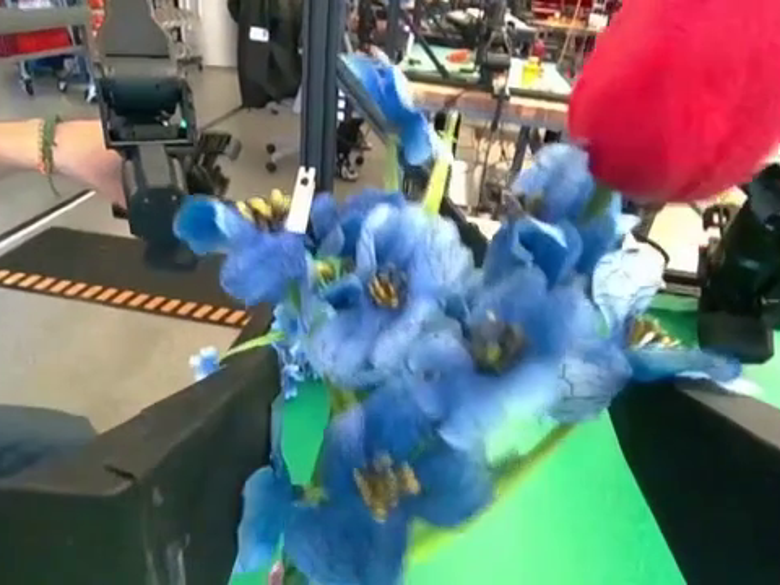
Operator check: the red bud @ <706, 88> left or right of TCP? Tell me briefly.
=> Going by the photo, right.
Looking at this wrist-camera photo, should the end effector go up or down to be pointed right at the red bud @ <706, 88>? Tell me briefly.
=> Up, in the camera frame.
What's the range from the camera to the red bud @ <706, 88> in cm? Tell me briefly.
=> Depth: 7.9 centimetres.
